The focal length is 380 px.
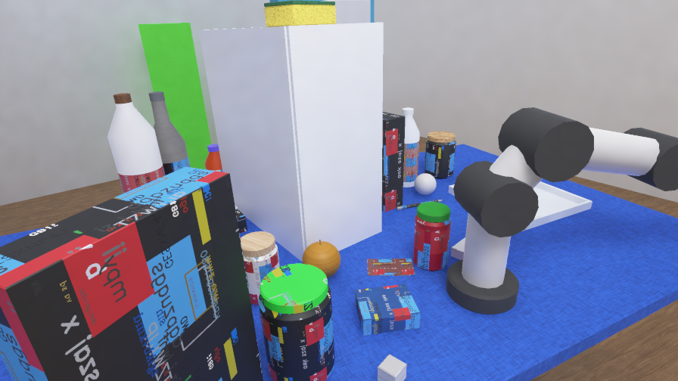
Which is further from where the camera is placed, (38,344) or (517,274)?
(517,274)

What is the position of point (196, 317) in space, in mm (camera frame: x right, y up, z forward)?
(-129, -116, 347)

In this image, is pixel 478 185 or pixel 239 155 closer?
pixel 478 185

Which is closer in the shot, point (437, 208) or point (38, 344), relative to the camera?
point (38, 344)

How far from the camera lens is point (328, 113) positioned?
2.160 feet

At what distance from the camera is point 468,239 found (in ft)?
1.94

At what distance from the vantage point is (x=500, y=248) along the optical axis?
22.41 inches

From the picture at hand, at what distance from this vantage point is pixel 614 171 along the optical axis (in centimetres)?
60.1

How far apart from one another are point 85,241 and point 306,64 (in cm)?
43.9

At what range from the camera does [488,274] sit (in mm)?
587

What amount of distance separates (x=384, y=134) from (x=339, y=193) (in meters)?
0.20

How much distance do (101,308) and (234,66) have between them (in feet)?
1.92

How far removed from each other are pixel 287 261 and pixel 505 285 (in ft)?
1.28

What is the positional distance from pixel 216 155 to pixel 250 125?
27.6 centimetres

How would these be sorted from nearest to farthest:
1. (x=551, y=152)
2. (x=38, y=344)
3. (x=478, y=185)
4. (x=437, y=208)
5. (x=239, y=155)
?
1. (x=38, y=344)
2. (x=551, y=152)
3. (x=478, y=185)
4. (x=437, y=208)
5. (x=239, y=155)

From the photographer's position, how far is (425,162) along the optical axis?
1120 millimetres

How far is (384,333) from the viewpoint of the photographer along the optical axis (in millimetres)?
565

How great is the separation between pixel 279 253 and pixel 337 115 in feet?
1.00

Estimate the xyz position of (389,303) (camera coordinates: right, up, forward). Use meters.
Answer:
(0.077, -0.172, 0.582)

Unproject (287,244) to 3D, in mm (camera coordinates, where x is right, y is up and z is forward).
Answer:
(-106, -110, 779)

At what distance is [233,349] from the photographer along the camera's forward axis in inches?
15.93

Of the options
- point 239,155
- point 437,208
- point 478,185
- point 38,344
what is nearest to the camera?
point 38,344

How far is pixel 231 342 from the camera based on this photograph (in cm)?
39.9
